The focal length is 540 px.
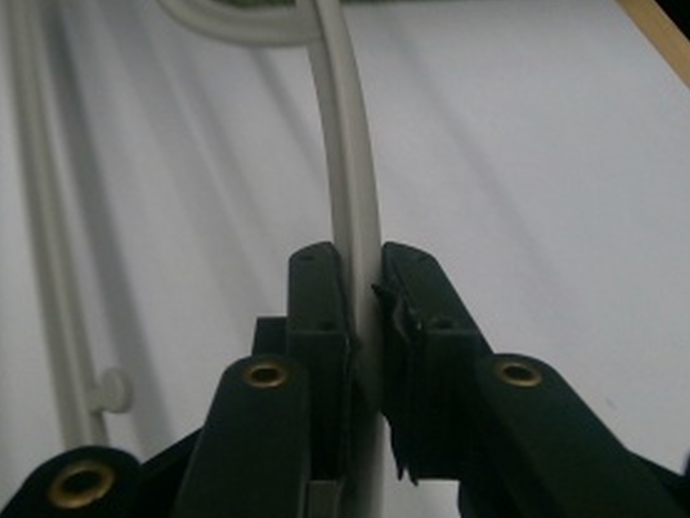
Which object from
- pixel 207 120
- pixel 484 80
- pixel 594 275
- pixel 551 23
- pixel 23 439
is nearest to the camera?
pixel 23 439

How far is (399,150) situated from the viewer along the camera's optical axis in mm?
272

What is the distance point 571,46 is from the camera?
37.6 centimetres

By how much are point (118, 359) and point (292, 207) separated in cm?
9.5

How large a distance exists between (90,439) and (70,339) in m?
0.03

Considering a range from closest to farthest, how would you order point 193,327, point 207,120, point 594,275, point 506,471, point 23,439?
point 506,471 → point 23,439 → point 193,327 → point 207,120 → point 594,275

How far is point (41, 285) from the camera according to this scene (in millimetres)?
180

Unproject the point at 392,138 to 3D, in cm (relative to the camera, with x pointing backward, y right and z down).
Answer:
(-27.4, 2.3, -6.1)

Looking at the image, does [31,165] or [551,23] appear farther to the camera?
[551,23]

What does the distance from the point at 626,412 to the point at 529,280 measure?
0.07 m

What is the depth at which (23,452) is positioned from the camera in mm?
157

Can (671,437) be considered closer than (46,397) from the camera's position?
No

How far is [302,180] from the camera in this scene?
24.1 centimetres

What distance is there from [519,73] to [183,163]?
222 millimetres

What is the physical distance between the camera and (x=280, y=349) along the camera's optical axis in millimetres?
83

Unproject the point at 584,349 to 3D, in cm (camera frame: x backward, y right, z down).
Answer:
(-25.5, 10.9, 4.2)

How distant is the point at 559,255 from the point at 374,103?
0.396ft

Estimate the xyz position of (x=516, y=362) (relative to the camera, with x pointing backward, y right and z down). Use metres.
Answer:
(-0.076, 0.023, 0.014)

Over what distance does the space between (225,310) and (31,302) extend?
0.217ft

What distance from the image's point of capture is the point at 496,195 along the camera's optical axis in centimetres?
28.2

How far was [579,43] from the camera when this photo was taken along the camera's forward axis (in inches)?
14.96

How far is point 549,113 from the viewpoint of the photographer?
0.33 meters
